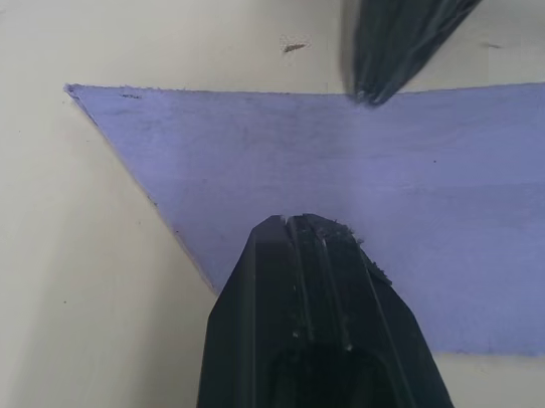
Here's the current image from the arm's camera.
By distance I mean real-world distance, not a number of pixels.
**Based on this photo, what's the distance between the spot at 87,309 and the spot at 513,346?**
~101 mm

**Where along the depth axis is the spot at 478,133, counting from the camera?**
~109 mm

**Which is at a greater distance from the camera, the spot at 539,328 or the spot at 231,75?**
The spot at 231,75

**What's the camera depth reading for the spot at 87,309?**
~100 mm

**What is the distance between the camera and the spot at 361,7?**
~106 mm

